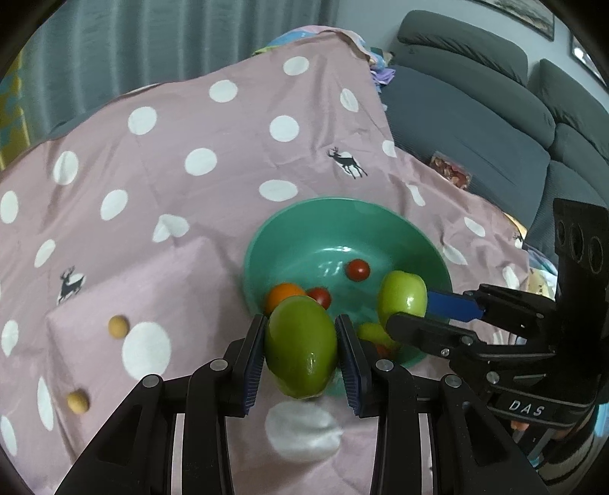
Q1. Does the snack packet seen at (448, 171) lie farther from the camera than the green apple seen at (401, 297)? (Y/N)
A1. Y

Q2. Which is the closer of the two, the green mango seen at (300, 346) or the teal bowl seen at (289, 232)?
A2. The green mango

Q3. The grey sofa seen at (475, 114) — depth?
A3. 48.0 centimetres

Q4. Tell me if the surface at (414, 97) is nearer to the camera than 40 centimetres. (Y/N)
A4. N

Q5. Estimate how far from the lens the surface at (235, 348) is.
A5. 9.1 centimetres

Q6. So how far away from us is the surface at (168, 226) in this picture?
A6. 30.0 centimetres

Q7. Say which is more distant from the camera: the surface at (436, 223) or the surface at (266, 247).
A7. The surface at (436, 223)

